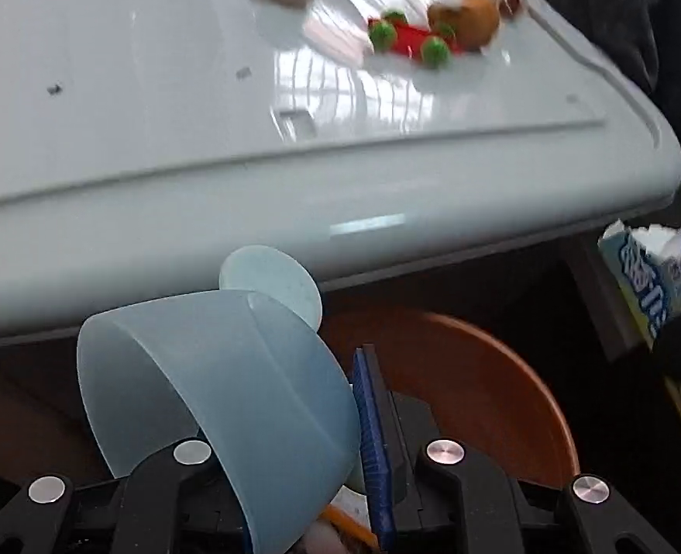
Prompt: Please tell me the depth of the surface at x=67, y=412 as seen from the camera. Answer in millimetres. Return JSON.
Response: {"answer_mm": 417}

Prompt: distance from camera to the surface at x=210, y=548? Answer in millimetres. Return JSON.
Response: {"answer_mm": 66}

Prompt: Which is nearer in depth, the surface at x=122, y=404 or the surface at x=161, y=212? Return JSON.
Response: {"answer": "surface at x=122, y=404"}

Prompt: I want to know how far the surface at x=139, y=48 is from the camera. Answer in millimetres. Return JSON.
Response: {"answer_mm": 281}

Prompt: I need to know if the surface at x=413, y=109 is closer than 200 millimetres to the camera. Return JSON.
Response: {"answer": false}

